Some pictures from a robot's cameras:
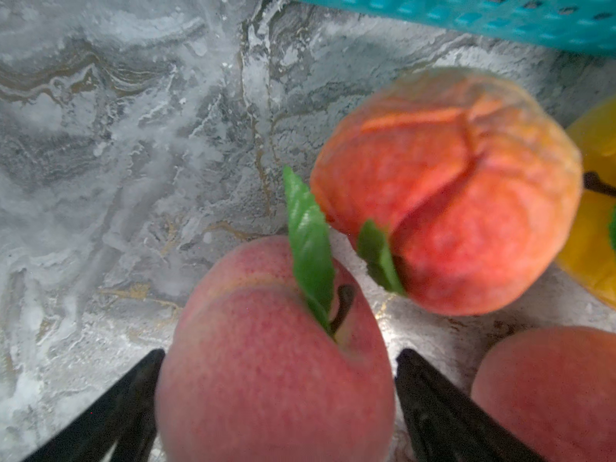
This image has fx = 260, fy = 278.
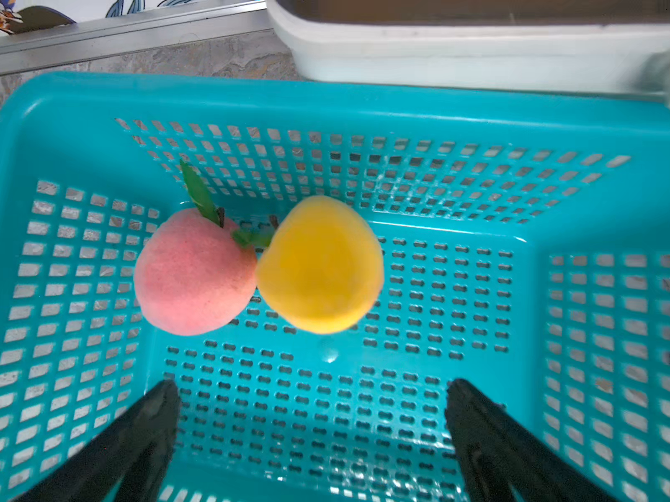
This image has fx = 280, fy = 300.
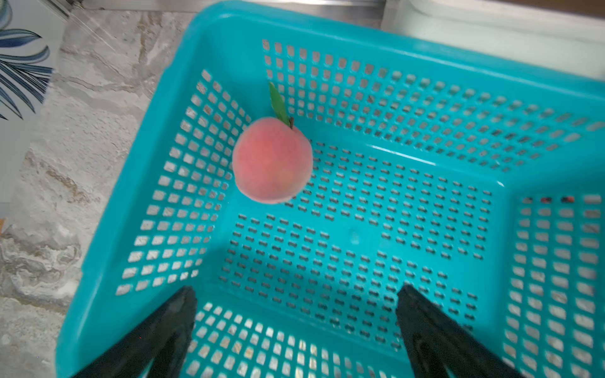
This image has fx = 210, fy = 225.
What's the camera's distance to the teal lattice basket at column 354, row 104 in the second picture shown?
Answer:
Its depth is about 11.8 cm.
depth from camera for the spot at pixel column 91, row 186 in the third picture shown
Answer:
Roughly 25.1 cm.
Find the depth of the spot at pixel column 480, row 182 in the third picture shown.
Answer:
It's about 22.0 cm away.
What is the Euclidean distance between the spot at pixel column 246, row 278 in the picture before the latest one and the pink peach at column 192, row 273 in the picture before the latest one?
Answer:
About 3.1 cm.
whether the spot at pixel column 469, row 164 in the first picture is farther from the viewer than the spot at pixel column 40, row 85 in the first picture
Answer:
nope
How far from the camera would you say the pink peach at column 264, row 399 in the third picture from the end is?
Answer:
About 6.3 cm.
